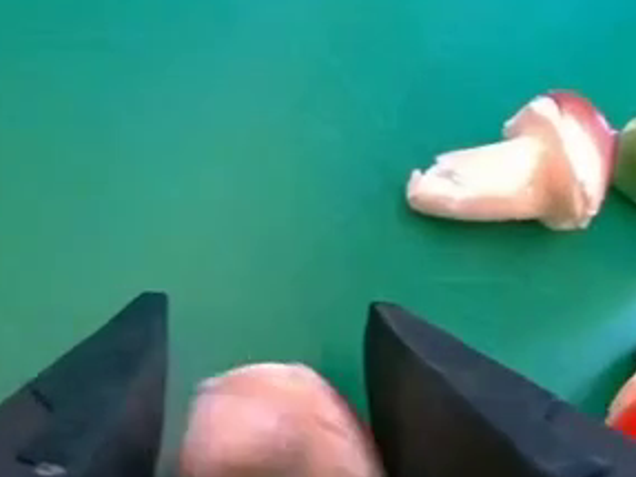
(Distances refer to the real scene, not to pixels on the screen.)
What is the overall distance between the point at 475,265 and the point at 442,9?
0.077m

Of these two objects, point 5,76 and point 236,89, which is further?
point 236,89

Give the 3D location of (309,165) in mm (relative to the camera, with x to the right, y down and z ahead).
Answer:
(-2, -15, 147)

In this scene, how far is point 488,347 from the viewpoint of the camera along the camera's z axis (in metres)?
0.132

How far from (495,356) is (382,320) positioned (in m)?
0.037

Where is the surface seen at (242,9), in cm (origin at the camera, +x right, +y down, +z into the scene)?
(-1.8, -5.3, 16.5)

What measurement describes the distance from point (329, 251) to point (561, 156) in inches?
1.93

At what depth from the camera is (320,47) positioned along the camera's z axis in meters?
0.167

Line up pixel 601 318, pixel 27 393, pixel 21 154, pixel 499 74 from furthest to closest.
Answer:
pixel 499 74, pixel 601 318, pixel 21 154, pixel 27 393

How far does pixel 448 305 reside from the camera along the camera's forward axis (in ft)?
0.446

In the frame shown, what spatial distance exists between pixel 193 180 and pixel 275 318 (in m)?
0.032

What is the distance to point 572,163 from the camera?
14.6 cm

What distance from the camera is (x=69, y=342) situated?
0.106 meters

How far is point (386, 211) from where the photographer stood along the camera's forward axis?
145mm

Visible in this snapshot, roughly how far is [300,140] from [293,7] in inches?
1.59

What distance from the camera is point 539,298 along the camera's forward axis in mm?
143

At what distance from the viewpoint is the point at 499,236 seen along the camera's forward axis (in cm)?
15.0

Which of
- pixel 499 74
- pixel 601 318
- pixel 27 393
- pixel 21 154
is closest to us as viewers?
pixel 27 393

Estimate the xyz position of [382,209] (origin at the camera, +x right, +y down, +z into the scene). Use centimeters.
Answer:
(1.2, -0.6, 14.5)

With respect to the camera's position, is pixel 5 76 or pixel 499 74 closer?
pixel 5 76

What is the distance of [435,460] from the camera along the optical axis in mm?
85

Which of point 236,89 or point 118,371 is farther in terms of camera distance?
point 236,89
